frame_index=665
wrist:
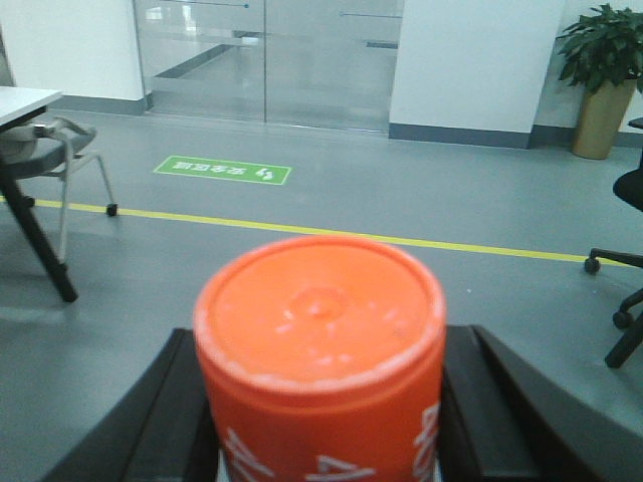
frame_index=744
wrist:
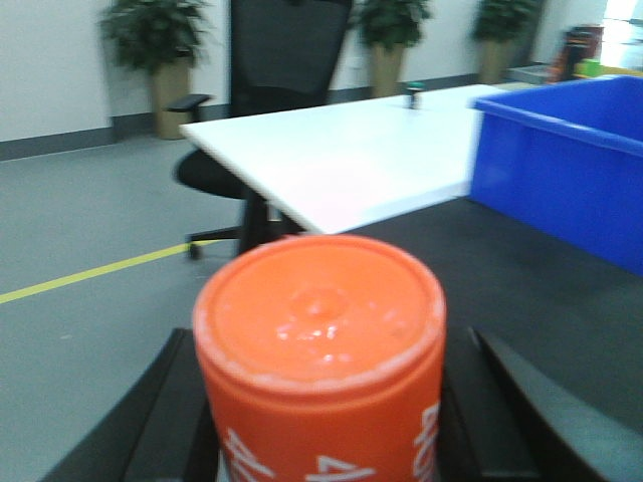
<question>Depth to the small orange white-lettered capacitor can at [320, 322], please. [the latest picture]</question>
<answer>0.09 meters</answer>
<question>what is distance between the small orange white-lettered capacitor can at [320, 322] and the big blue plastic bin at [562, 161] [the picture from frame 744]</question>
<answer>0.72 meters</answer>
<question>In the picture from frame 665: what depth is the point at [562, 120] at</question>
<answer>3.47 meters</answer>
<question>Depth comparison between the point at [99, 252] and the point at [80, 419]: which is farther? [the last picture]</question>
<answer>the point at [99, 252]</answer>
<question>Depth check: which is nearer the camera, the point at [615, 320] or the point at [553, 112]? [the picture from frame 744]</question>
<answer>the point at [615, 320]</answer>
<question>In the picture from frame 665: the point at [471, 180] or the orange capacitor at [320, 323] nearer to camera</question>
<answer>the orange capacitor at [320, 323]</answer>
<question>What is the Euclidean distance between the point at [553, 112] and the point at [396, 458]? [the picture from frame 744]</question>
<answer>0.96 meters</answer>
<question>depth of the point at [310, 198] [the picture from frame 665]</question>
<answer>2.60 meters</answer>
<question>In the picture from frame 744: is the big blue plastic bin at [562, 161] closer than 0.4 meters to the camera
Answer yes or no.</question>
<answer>no</answer>
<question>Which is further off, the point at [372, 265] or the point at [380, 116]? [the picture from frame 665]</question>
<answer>the point at [380, 116]</answer>
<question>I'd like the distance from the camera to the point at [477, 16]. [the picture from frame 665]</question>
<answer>3.12 meters</answer>
